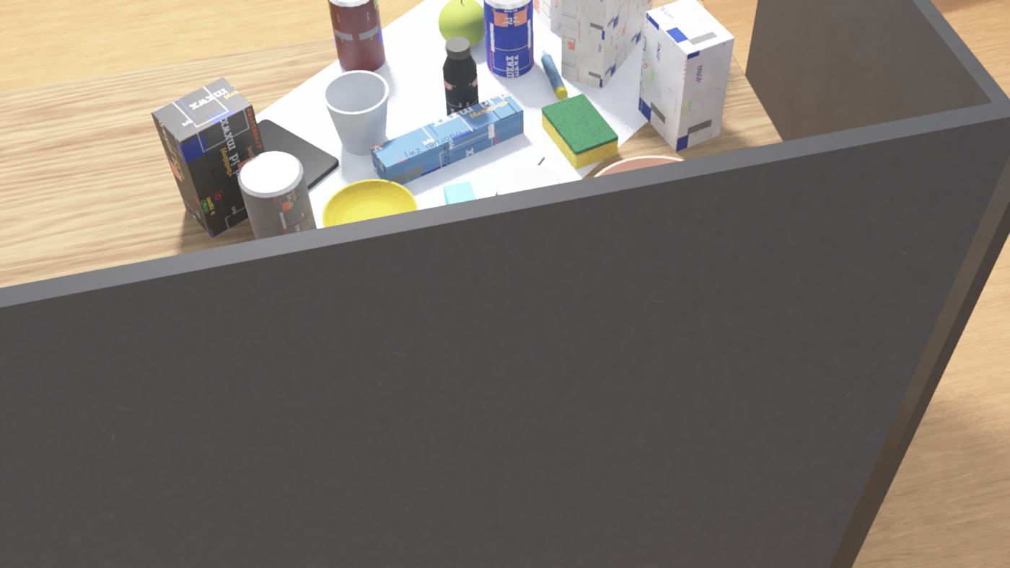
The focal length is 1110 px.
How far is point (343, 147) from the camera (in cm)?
144.1
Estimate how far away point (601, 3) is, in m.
1.398
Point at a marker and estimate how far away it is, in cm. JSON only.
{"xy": [553, 76], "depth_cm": 150.0}
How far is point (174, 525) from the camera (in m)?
1.111
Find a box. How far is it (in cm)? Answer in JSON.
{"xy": [684, 73], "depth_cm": 132.1}
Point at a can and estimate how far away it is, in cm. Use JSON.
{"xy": [276, 195], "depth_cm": 124.3}
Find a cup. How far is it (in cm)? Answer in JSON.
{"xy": [356, 99], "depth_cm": 144.0}
